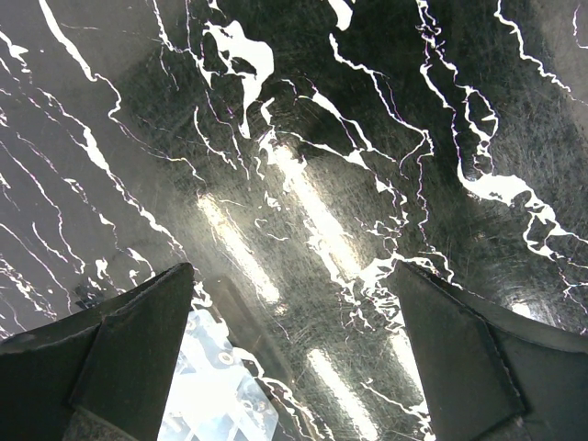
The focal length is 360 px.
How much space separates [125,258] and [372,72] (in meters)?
0.221

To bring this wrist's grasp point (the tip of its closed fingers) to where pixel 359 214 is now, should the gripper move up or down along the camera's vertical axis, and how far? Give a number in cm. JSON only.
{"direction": "up", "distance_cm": 2.5}

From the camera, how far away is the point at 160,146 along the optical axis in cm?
21.8

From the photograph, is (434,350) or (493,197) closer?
(434,350)

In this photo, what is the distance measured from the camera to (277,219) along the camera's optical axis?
0.718 ft

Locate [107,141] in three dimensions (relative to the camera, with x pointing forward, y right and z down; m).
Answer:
(0.227, -0.120, -0.053)

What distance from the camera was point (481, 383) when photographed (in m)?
0.081

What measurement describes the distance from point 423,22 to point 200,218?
0.542 ft

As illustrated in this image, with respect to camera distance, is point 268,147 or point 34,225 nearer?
point 268,147

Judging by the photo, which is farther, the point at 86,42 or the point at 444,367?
the point at 86,42

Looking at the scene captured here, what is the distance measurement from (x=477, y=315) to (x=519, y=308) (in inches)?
5.55

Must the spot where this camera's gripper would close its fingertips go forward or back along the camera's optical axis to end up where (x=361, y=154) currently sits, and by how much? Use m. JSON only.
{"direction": "forward", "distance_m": 0.036}

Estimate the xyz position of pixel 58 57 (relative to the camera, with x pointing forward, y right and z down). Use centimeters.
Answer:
(20.8, -14.0, -9.8)

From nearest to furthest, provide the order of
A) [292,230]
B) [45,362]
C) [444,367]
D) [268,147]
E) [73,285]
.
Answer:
[45,362], [444,367], [268,147], [292,230], [73,285]

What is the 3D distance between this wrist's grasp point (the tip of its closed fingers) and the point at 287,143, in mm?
77

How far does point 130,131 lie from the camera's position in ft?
0.719

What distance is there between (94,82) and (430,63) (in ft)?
0.611

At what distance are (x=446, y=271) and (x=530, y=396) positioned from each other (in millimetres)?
145

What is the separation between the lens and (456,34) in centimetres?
15.0

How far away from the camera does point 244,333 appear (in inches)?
10.92

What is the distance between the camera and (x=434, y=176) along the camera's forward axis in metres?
0.180

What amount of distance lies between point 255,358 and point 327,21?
241mm

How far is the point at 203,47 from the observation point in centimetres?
18.2

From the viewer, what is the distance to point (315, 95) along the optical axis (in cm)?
17.8

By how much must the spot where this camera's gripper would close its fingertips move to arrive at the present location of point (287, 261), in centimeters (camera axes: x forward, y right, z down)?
(8.3, -0.5, 0.4)

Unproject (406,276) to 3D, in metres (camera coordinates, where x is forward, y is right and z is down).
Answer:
(0.137, 0.041, 0.020)

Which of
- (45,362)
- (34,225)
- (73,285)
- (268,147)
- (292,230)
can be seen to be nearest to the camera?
(45,362)
